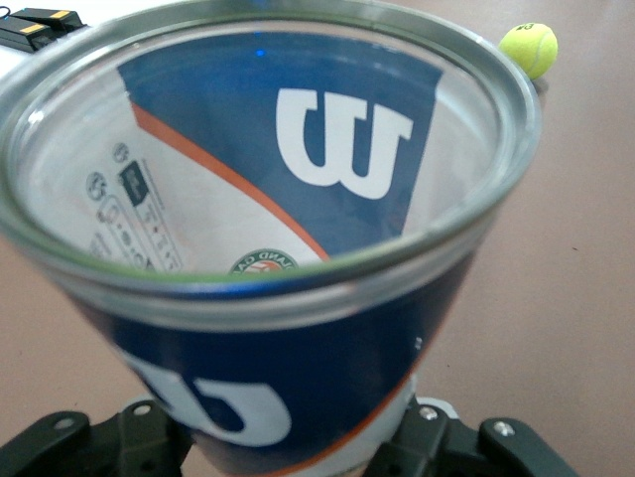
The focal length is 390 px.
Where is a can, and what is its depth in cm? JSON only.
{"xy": [261, 188], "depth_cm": 16.9}
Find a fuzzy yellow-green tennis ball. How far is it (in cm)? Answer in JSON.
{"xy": [530, 44], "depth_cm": 45.6}
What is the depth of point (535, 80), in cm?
49.3
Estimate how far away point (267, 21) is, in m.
0.134
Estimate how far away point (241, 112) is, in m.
0.147
